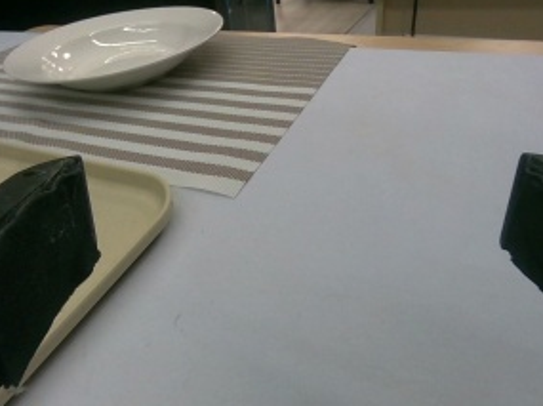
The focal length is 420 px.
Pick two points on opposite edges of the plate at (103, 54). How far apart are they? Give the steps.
Actual size ≈ 19.5 cm
Edges: (7, 73), (220, 30)
Size in the image = √((220 - 7)² + (73 - 30)²) = 217 px
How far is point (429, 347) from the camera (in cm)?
15.3
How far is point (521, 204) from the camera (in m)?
0.075
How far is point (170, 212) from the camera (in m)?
0.221
